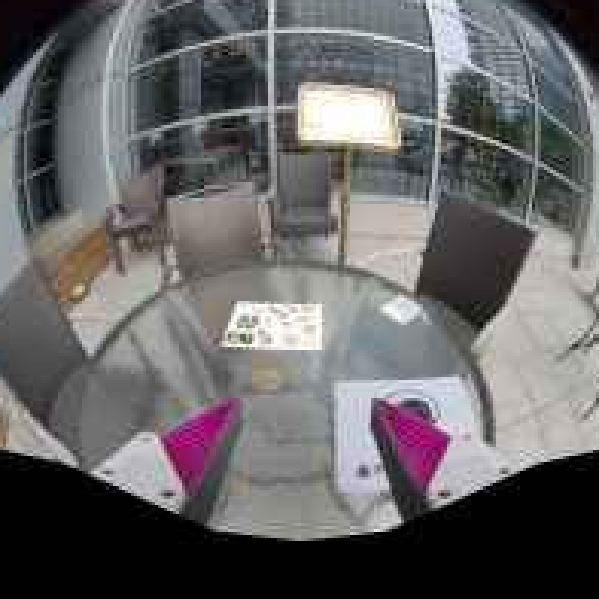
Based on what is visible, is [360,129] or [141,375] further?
[360,129]

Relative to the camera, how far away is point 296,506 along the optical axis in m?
0.291

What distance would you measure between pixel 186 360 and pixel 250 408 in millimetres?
190

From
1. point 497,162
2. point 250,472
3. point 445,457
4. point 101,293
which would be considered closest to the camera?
point 445,457

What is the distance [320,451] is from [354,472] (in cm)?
6.4

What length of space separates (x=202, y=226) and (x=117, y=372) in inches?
39.65

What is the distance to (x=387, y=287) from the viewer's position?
72.3 cm

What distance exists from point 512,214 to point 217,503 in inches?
168.64

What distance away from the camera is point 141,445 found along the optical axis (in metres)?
0.084

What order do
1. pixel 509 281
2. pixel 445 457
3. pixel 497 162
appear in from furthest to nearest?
1. pixel 497 162
2. pixel 509 281
3. pixel 445 457

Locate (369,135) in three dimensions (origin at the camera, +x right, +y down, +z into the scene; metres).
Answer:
(0.283, -0.669, 0.906)

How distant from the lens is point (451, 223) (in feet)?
3.455

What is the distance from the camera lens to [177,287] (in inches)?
29.50

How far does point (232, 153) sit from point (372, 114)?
2.345 meters

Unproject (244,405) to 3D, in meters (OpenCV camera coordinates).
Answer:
(-0.097, 0.187, 0.437)

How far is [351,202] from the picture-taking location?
275.5 cm

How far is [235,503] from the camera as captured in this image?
0.291 metres

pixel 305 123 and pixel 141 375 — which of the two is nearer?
pixel 141 375

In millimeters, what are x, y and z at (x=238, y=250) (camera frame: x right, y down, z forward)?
(-333, -267, 1419)

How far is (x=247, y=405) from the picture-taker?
436 mm

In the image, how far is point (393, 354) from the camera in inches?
20.66

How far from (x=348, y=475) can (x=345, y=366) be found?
0.729 ft
